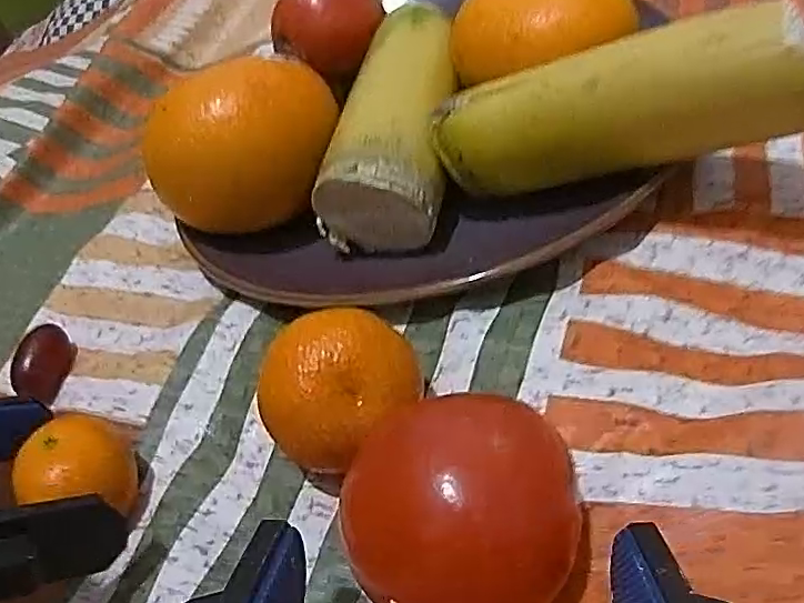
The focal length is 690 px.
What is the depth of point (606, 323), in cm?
16.9
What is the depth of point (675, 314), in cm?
16.9
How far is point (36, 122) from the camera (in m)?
0.336
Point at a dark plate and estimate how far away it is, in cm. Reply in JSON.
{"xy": [482, 240], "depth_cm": 19.1}
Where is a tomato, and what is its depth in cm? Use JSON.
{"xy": [463, 521], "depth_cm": 10.9}
